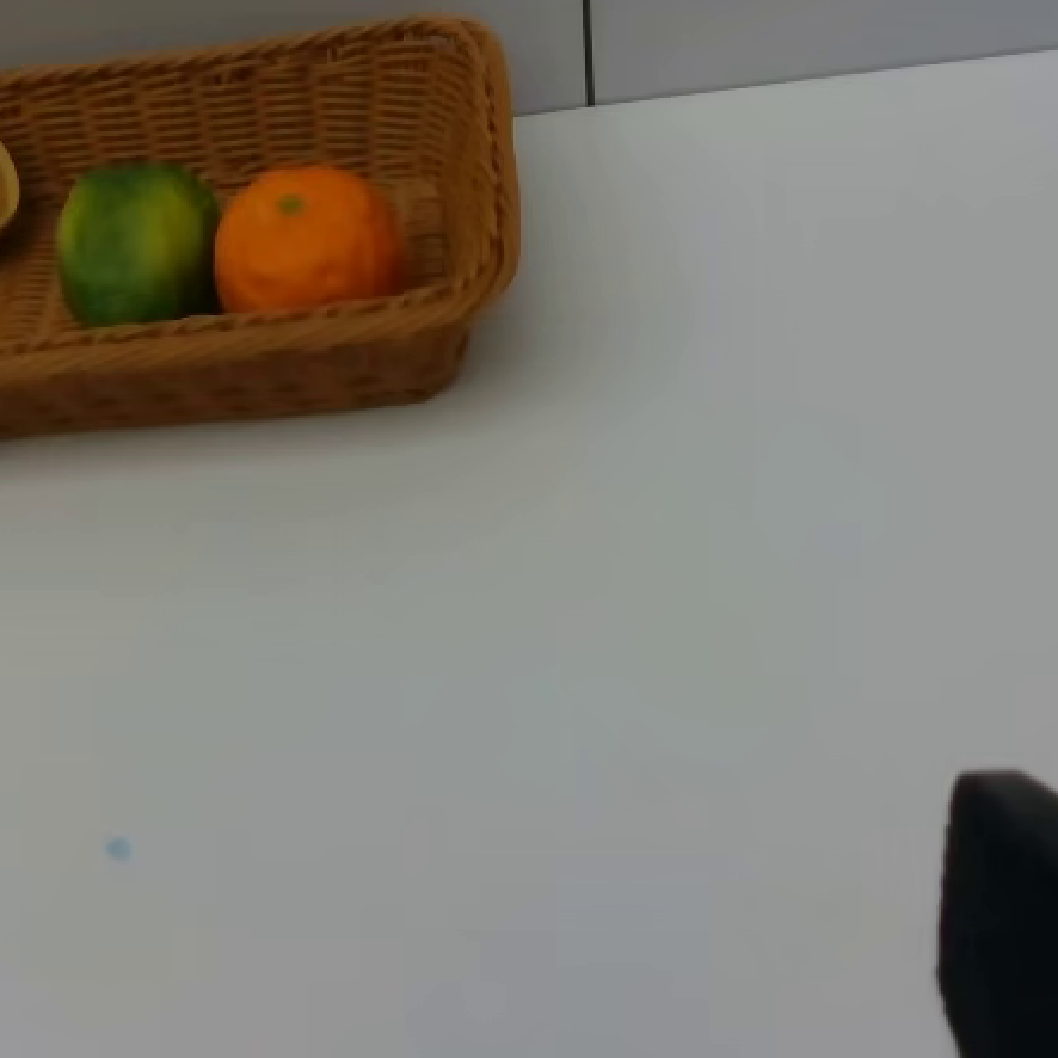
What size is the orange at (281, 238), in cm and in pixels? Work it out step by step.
Actual span ≈ 6.8 cm
Edges: (216, 244), (397, 229)
Span in pixels = sqrt((397 - 216)^2 + (244 - 229)^2) = 182 px
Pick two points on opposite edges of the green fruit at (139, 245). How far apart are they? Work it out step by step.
Actual span ≈ 5.8 cm
Edges: (58, 245), (211, 245)
Span in pixels = 211 - 58 = 153 px
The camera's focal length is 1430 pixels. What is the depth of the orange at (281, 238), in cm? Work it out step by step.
Distance = focal length * actual span / span in pixels = 1430 * 6.8 / 182 = 53.4 cm
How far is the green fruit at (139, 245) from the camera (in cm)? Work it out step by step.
Distance = focal length * actual span / span in pixels = 1430 * 5.8 / 153 = 54.2 cm
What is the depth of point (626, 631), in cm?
47.0
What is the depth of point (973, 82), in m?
0.648
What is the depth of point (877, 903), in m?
0.397
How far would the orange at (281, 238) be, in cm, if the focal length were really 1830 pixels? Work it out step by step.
Distance = focal length * actual span / span in pixels = 1830 * 6.8 / 182 = 68.4 cm
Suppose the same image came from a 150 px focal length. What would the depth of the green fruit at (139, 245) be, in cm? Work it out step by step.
Distance = focal length * actual span / span in pixels = 150 * 5.8 / 153 = 5.7 cm
